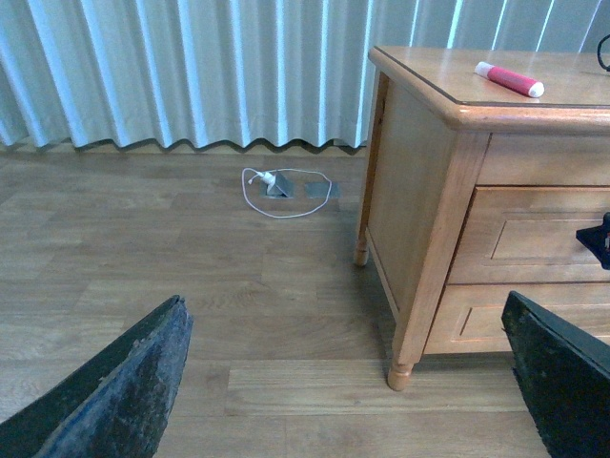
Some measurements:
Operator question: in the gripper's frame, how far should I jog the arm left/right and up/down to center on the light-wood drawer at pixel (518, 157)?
right: 22.4 centimeters, down: 6.4 centimeters
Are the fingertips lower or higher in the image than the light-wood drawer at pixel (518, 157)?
lower
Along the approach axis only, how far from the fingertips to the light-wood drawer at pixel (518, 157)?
32.0 centimeters
